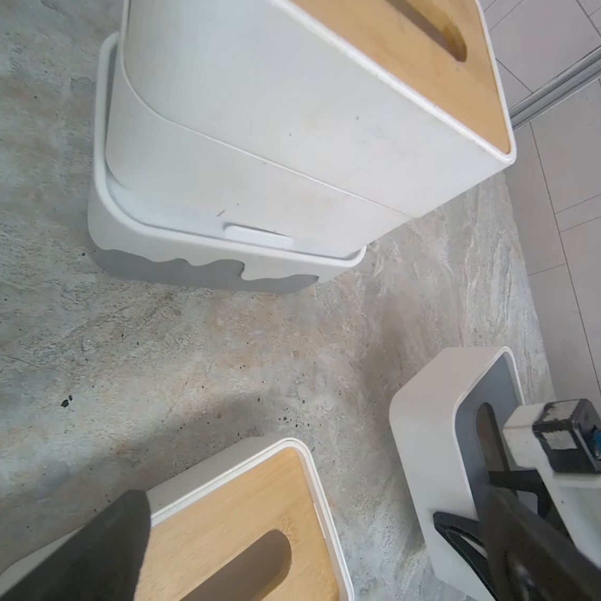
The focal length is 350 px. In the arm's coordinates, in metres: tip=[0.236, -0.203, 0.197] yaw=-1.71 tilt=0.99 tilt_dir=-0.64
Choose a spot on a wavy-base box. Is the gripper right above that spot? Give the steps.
Wavy-base box: at (206, 266)
Spot straight below the gripper: (153, 464)
Offset right in the image ≈ 0.003 m
Offset up in the image ≈ 0.117 m
Image right, in the arm's axes = (cos(yaw), sin(yaw)) = (cos(-1.71), sin(-1.71)) = (-0.139, -0.990)
Image up, in the arm's axes = (-sin(yaw), cos(yaw)) = (0.990, -0.139)
Move = offset right · image right + offset up · image up = 0.003 · (-0.139, -0.990) + 0.117 · (0.990, -0.139) = (0.115, -0.019) m
Target = tip + move = (0.236, -0.203) + (0.115, -0.019) = (0.351, -0.222) m
Length of the move = √(0.115² + (-0.019)²) = 0.117 m
Lined up (within 0.02 m)? 0.117 ≥ 0.02, so no
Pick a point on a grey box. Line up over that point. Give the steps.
Grey box: at (430, 423)
Spot straight below the gripper: (153, 464)
Offset right in the image ≈ 0.181 m
Offset up in the image ≈ 0.025 m
Image right, in the arm's axes = (cos(yaw), sin(yaw)) = (cos(-1.71), sin(-1.71)) = (-0.139, -0.990)
Image up, in the arm's axes = (-sin(yaw), cos(yaw)) = (0.990, -0.139)
Move = offset right · image right + offset up · image up = 0.181 · (-0.139, -0.990) + 0.025 · (0.990, -0.139) = (0.000, -0.183) m
Target = tip + move = (0.236, -0.203) + (0.000, -0.183) = (0.236, -0.386) m
Length of the move = √(0.000² + (-0.183)²) = 0.183 m
Lined up before moving (within 0.02 m)? 0.183 ≥ 0.02, so no
